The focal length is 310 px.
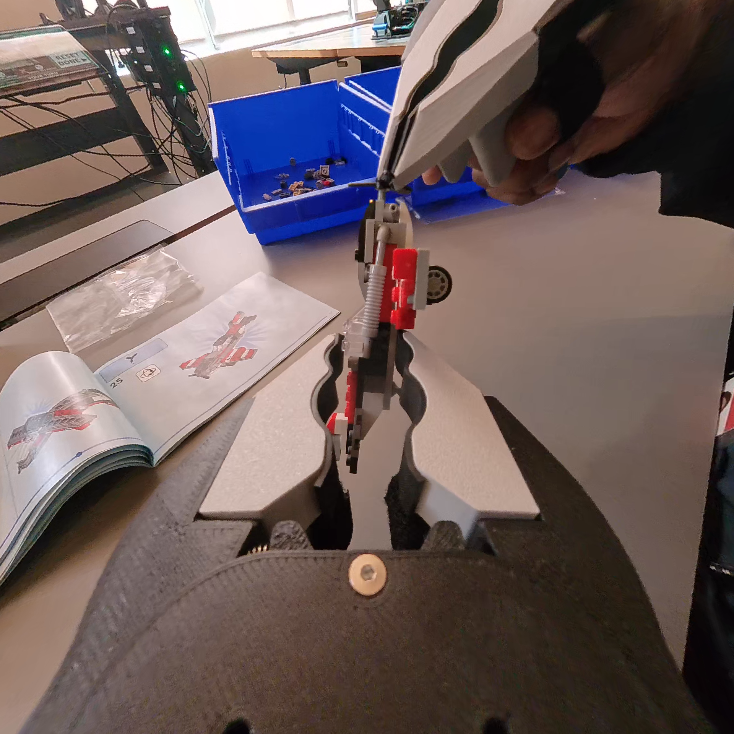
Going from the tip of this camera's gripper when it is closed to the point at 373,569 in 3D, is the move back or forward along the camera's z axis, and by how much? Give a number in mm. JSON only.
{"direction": "back", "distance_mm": 100}

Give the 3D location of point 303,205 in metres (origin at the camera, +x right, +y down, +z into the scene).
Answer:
(-0.075, -0.189, 0.361)

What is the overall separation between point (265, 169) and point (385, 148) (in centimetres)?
54.2

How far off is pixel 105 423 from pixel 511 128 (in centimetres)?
28.4

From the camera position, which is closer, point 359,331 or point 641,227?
point 359,331

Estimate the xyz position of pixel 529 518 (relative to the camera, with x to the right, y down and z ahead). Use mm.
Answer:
(33, 31, 63)

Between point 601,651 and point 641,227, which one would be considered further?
point 641,227

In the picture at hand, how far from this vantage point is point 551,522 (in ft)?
0.202

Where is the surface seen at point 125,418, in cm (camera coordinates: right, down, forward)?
(-17.4, 3.7, 22.1)

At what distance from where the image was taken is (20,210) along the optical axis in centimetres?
150.4

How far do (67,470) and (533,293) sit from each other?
378 millimetres

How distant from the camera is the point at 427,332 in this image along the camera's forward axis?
10.93 inches

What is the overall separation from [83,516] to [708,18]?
433 mm

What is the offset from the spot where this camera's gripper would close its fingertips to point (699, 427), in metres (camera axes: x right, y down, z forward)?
(0.219, 0.056, 0.051)

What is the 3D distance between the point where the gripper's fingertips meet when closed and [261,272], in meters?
0.260

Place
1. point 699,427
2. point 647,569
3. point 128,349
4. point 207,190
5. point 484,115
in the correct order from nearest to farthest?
point 484,115 → point 647,569 → point 699,427 → point 128,349 → point 207,190

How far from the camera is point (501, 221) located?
384 millimetres

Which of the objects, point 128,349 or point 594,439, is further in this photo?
point 128,349

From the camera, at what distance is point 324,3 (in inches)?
103.86

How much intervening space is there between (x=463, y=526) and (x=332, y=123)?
0.672 meters

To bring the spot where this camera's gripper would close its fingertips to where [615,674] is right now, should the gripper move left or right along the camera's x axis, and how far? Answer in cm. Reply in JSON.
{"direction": "right", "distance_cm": 3.2}

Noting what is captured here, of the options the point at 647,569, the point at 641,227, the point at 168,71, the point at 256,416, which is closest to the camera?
the point at 256,416

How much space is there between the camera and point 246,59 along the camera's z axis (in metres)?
2.291

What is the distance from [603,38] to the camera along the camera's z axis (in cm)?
13.0

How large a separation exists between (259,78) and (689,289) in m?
3.246

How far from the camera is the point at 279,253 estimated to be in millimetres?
382

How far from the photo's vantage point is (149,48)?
97.8 cm
